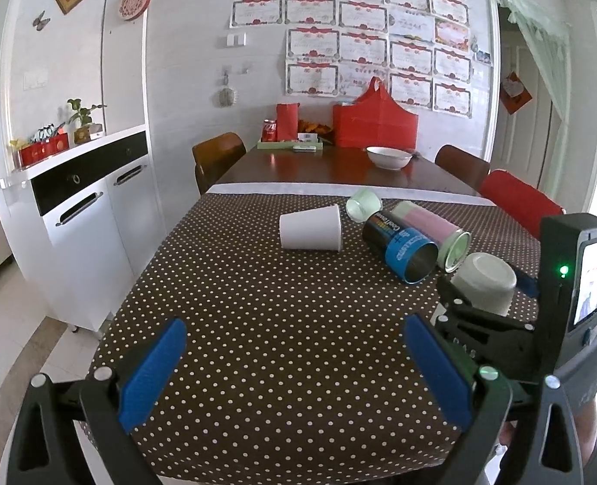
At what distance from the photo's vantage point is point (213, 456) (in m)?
0.159

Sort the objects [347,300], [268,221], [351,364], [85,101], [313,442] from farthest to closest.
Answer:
[85,101]
[268,221]
[347,300]
[351,364]
[313,442]

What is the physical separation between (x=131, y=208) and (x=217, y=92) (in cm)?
80.5

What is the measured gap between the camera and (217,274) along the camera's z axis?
0.362m

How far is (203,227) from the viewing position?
477mm

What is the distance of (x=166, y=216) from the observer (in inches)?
64.61

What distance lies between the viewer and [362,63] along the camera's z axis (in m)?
1.158

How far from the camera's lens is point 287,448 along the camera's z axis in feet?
0.555

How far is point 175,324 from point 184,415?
0.516 ft

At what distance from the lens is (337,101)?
1.276 metres

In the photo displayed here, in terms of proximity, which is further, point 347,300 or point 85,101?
point 85,101

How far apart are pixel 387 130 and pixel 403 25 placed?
2.247 ft

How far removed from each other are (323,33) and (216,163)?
3.057 feet

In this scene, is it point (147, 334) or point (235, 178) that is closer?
point (147, 334)

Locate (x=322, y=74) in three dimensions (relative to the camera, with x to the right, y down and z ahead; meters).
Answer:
(0.133, -0.889, 1.206)

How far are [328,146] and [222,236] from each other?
3.020 ft

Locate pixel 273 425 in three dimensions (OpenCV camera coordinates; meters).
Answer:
(-0.021, 0.156, 0.186)

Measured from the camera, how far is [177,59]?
45.08 inches

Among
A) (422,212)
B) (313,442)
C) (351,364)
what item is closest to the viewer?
(313,442)

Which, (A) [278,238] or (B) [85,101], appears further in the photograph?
(B) [85,101]

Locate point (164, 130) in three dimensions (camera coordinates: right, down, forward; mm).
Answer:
(-813, -681, 1362)

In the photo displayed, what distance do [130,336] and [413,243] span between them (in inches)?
14.55

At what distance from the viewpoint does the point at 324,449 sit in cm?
16.7
